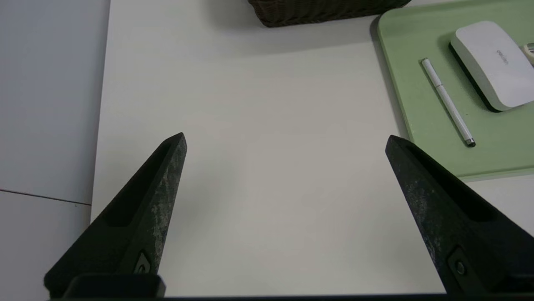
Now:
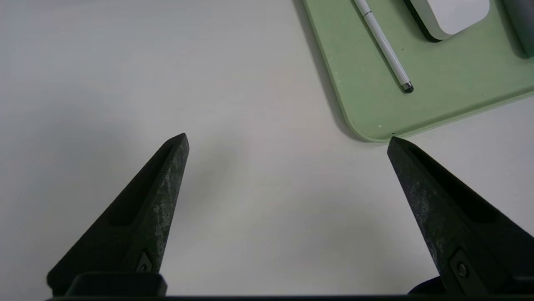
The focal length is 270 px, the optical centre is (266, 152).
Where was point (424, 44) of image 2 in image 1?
[487, 113]
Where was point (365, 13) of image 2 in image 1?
[437, 85]
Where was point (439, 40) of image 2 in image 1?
[499, 111]
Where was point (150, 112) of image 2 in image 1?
[270, 132]
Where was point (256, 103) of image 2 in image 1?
[347, 137]
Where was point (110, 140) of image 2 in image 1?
[239, 146]
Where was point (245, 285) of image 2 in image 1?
[321, 274]
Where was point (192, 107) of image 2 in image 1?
[299, 133]
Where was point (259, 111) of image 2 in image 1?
[348, 144]
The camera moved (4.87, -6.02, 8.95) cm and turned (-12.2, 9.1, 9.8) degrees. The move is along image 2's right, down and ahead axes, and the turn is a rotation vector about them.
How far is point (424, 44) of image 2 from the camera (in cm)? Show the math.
Same point in image 1: (487, 113)
Lens distortion: small
Corrected for the turn = (487, 113) rotated by (12.2, -9.1, -9.8) degrees = (421, 26)
Shift in y = 26 - 44 = -18 px
Pixels from centre = 26 - 152 = -126 px
Depth = (focal length × move down - pixels from centre × move ahead) / shift = (270 × (-6.02) - (-126) × 8.95) / (-18) = (-1625.4 - (-1127.7)) / (-18) = -497.7 / (-18) = 27.6 cm
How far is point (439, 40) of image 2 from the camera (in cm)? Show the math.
Same point in image 1: (499, 111)
Lens distortion: small
Corrected for the turn = (499, 111) rotated by (12.2, -9.1, -9.8) degrees = (431, 23)
Shift in y = 23 - 40 = -17 px
Pixels from centre = 23 - 152 = -129 px
Depth = (focal length × move down - pixels from centre × move ahead) / shift = (270 × (-6.02) - (-129) × 8.95) / (-17) = (-1625.4 - (-1154.55)) / (-17) = -470.85 / (-17) = 27.7 cm
